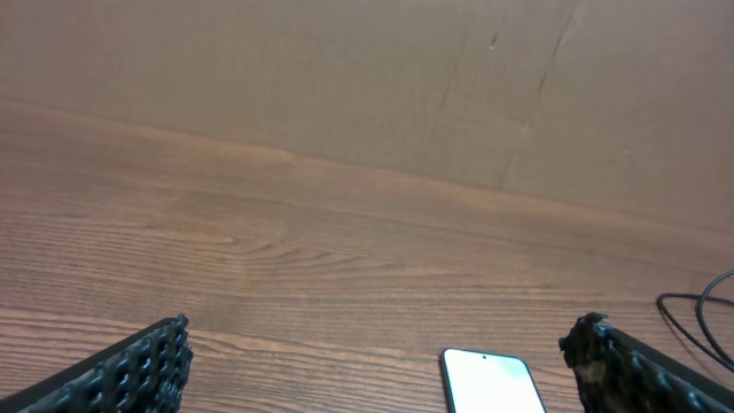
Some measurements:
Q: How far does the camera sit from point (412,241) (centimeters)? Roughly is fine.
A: Approx. 46 centimeters.
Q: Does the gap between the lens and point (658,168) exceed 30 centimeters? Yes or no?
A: Yes.
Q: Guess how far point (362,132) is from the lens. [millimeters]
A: Approx. 611 millimeters.
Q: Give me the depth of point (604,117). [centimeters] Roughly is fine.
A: Approx. 62 centimeters.
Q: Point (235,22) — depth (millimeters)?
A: Approx. 527 millimeters.
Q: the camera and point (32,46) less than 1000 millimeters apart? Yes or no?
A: Yes.
